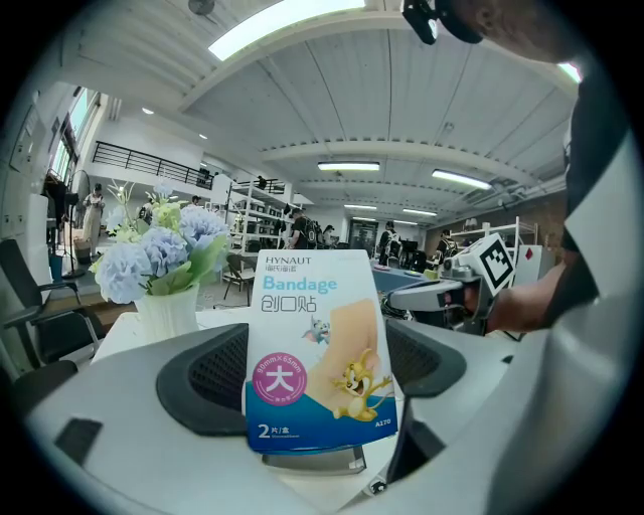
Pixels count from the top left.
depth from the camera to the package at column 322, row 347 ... 0.09 m.
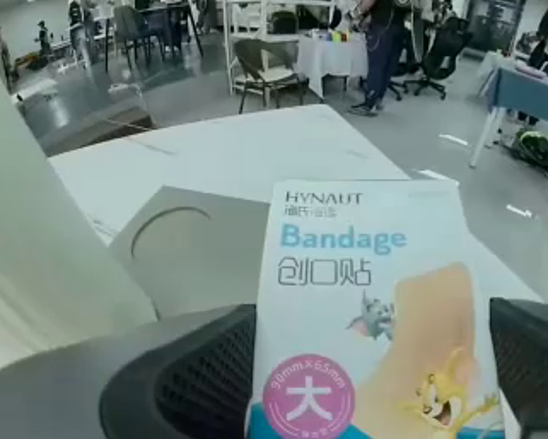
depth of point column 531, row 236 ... 1.00 m.
